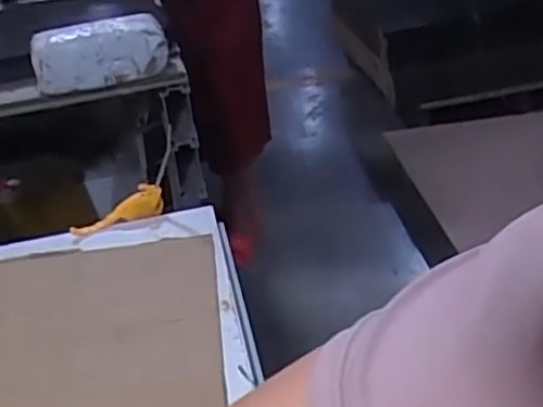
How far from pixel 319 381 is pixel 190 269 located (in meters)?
0.702

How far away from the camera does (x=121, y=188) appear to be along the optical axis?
6.751ft

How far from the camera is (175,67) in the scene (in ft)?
5.138

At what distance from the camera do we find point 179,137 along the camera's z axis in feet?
5.329

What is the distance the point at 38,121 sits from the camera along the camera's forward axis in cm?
154.5

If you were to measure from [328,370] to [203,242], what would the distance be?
73.5cm

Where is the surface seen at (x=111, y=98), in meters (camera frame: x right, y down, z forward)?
(-0.334, -0.220, 1.533)

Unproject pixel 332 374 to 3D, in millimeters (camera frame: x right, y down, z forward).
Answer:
(21, 58, 248)

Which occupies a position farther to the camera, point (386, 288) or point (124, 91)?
point (386, 288)

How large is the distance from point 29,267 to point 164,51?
26.65 inches

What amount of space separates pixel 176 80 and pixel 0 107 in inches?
14.29

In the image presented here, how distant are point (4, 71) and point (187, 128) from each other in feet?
1.336

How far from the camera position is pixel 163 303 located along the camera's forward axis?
0.910m

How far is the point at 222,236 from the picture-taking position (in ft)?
3.317

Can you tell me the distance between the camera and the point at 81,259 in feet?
3.137

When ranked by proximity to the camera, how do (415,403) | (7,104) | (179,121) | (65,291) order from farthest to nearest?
1. (179,121)
2. (7,104)
3. (65,291)
4. (415,403)

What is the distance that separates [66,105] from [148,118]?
0.900 ft

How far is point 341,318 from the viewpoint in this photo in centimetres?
237.0

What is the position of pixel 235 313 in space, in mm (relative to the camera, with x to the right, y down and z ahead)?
(-41, 124, 831)

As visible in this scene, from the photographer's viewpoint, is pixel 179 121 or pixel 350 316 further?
pixel 350 316

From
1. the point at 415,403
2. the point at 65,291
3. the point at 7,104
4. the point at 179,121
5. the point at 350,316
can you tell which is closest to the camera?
the point at 415,403

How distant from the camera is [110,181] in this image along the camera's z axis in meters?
2.036

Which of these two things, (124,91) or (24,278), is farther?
(124,91)
